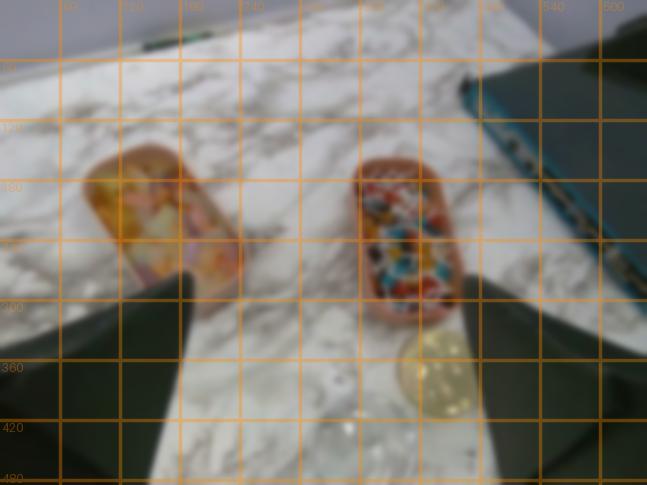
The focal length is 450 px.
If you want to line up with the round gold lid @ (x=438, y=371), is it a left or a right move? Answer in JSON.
{"estimate": "right"}

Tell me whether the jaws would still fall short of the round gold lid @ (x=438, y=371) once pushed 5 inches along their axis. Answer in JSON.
{"estimate": false}

